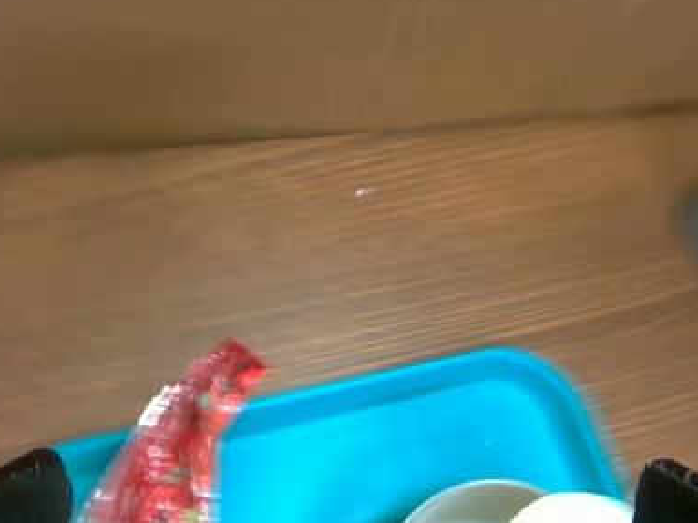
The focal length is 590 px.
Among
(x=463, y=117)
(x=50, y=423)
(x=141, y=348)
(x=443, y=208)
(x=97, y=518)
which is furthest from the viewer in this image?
(x=463, y=117)

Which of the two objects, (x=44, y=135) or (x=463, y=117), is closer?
(x=44, y=135)

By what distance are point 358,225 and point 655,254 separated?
0.215 m

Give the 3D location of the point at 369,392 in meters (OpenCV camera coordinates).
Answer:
(0.010, 0.068, 0.308)

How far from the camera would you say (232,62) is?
319 millimetres

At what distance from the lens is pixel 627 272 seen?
0.399m

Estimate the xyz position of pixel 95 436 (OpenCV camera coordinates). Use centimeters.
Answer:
(-12.1, 8.4, 28.2)

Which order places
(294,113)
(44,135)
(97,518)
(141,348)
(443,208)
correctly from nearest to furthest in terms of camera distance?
(97,518), (141,348), (44,135), (294,113), (443,208)

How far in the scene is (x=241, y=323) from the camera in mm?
325

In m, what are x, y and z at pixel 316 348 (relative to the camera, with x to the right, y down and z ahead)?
(-0.018, 0.048, 0.327)

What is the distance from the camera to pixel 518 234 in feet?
1.295

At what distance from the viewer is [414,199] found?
390 millimetres

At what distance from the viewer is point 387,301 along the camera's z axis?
1.148 feet

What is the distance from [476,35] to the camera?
348mm

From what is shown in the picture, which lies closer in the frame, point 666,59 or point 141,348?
point 141,348

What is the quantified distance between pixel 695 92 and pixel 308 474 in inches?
16.66

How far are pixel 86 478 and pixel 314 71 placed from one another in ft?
0.791

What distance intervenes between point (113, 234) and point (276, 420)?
0.459 ft

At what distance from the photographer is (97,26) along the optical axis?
278mm

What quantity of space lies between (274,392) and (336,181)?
0.145m

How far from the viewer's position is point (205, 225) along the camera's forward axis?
13.74 inches

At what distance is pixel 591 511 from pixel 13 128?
1.097 feet

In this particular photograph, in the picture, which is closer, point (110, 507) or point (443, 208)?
point (110, 507)
